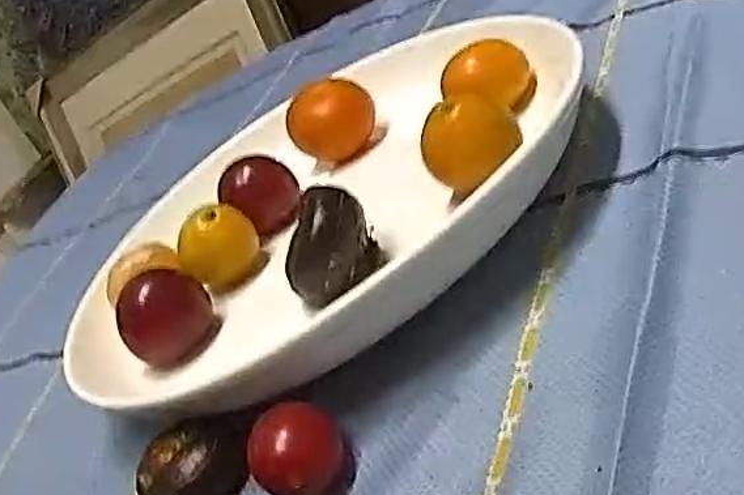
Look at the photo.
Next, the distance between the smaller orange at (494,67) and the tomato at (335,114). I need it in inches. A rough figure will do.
Roughly 4 inches.
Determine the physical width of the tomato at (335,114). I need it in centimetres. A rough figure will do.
Approximately 4 centimetres.
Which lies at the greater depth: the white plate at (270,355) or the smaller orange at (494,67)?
The smaller orange is the farther one.
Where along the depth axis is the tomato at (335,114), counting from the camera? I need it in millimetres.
373 millimetres.
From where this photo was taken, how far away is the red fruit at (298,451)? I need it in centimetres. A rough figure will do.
Its depth is about 22 centimetres.
